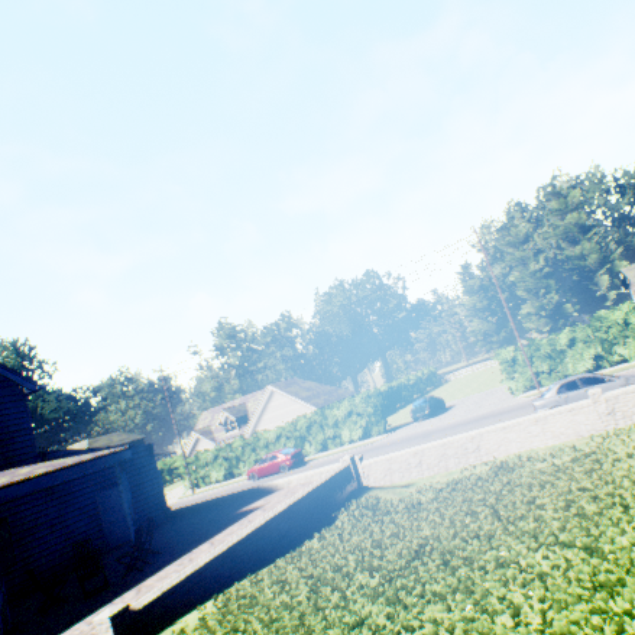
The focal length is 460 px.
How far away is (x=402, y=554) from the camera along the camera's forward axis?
838 cm

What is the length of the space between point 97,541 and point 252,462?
2404 cm

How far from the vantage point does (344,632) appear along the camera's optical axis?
246 inches

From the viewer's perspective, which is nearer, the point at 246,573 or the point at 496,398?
the point at 246,573

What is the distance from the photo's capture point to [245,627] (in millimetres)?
7608

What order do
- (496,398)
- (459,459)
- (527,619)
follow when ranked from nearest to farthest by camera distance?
(527,619)
(459,459)
(496,398)

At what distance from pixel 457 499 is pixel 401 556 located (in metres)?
4.72

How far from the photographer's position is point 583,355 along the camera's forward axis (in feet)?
96.5

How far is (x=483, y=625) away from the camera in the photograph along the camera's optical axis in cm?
521

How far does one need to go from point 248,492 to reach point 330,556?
10.7 metres

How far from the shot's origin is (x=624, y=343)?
96.9ft

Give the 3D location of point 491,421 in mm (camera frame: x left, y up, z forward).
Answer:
(-9971, -5936, 25611)

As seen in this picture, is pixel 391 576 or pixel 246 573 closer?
pixel 391 576

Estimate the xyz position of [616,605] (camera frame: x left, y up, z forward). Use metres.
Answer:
(-3.12, -2.99, 4.61)

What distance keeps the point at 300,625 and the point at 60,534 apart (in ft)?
50.1

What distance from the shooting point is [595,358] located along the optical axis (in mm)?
30369

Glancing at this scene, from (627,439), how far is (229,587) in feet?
39.5

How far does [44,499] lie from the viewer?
18592 millimetres

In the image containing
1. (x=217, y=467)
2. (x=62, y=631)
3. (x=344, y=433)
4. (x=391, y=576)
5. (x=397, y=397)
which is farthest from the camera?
(x=397, y=397)

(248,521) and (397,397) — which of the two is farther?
(397,397)

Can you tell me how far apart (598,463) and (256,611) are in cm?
872

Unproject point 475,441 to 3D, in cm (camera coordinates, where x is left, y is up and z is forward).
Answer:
(-625, -488, 1774)

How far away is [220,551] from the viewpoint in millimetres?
11456
